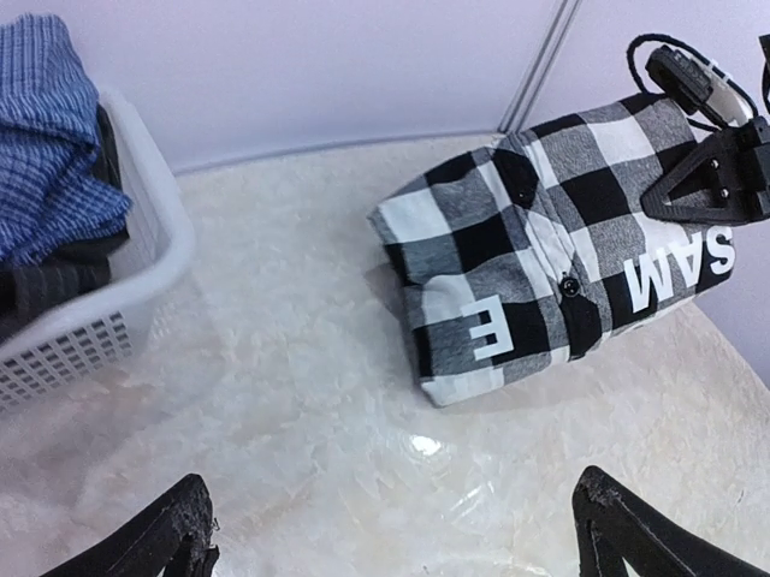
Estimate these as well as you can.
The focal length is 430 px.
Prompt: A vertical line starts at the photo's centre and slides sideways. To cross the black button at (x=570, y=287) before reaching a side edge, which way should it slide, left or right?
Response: right

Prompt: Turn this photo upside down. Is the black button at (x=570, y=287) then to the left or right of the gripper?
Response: left

